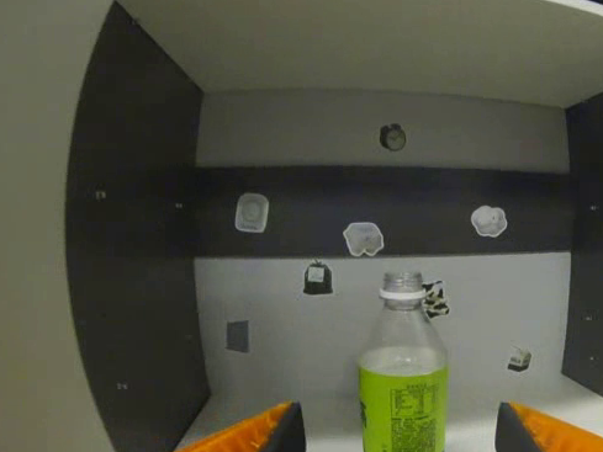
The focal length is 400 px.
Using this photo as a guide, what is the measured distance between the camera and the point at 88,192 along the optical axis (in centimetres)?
22.7

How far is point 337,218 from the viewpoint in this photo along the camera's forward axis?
440 millimetres

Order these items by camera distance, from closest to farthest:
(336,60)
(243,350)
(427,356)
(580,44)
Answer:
(427,356) → (580,44) → (336,60) → (243,350)

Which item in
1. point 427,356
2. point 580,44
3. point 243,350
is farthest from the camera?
point 243,350

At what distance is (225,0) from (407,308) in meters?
0.277

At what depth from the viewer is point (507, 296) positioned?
43.3 centimetres

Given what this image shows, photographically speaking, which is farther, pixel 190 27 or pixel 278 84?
pixel 278 84

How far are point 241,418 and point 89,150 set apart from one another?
0.353 meters

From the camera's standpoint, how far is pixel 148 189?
12.73 inches

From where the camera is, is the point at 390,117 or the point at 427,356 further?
the point at 390,117

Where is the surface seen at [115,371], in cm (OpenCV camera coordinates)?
(-14.0, 11.2, 24.3)

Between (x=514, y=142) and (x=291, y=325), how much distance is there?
0.376 meters

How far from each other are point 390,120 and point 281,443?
40.6 cm

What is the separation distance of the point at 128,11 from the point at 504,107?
0.440 metres

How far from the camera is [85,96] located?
20.8 cm

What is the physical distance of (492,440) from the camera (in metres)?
0.305

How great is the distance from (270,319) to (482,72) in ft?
1.279

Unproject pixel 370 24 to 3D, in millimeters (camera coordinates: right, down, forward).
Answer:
(46, -189, 282)

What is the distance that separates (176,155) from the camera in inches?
15.31

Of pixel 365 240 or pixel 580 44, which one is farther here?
pixel 365 240

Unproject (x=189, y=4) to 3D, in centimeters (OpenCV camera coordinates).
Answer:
(-9.7, -18.7, 24.9)

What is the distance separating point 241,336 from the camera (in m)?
0.447

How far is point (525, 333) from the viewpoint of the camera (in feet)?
1.421
